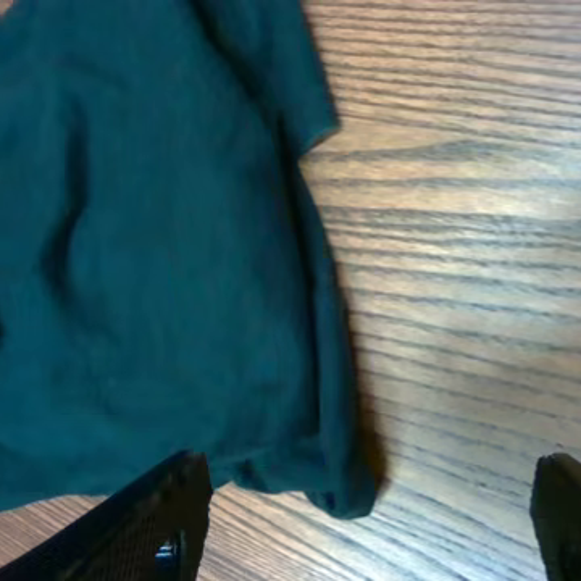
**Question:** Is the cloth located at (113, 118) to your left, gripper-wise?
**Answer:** yep

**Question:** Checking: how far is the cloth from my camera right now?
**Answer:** 0.218 metres

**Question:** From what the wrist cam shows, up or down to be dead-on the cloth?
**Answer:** up

